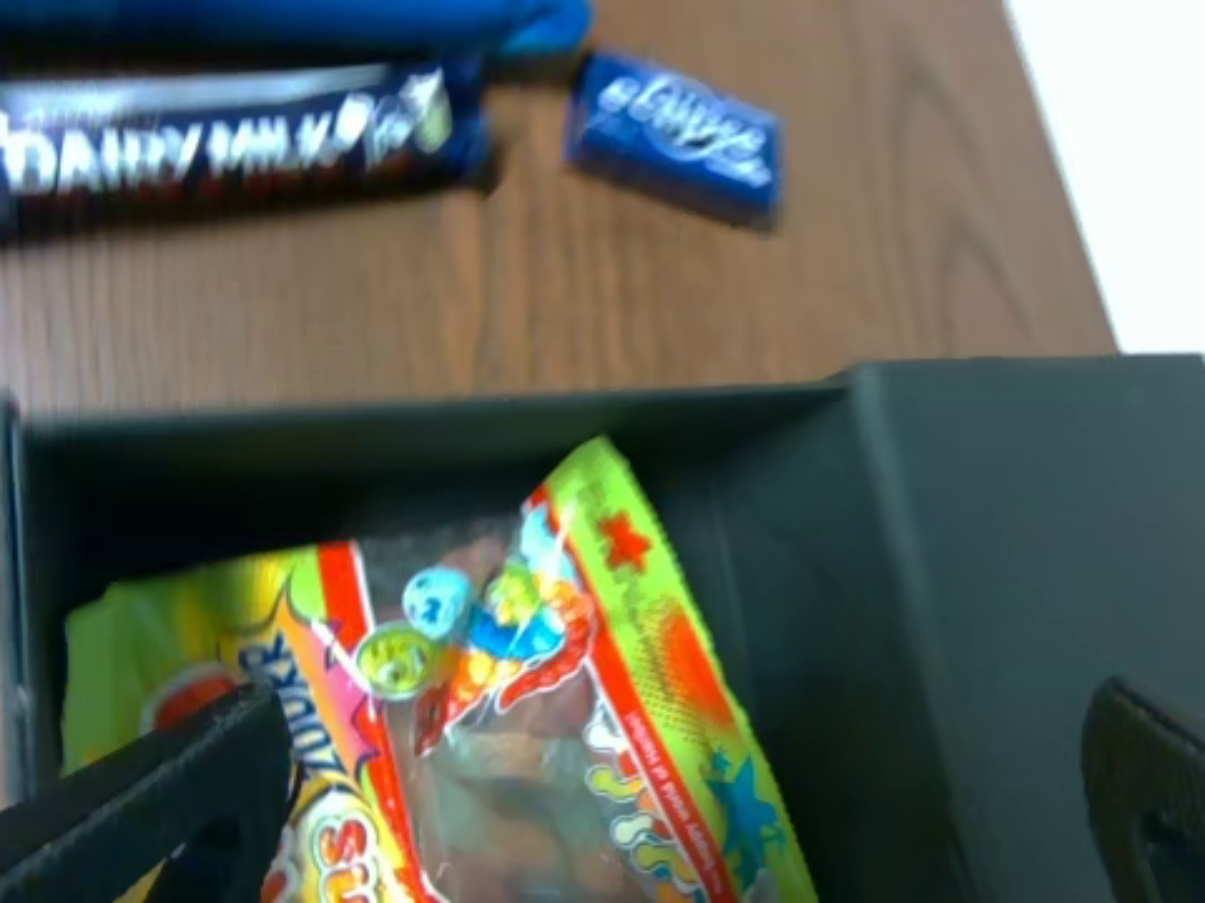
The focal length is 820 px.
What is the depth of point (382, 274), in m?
0.245
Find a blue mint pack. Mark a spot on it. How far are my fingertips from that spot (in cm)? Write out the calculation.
Where the fingertips would meet: at (671, 746), depth ≈ 9.5 cm
Blue mint pack: at (666, 136), depth ≈ 28.0 cm
Forward = object depth - fingertip depth = 28.0 - 9.5 = 18.5 cm
Right of the fingertips ≈ -0.2 cm
Down from the fingertips ≈ -14.2 cm
Distance = √(forward² + right² + down²) = √(18.5² + (-0.2)² + (-14.2)²) = 23.3 cm
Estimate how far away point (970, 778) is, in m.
0.200
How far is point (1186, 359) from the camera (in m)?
0.298
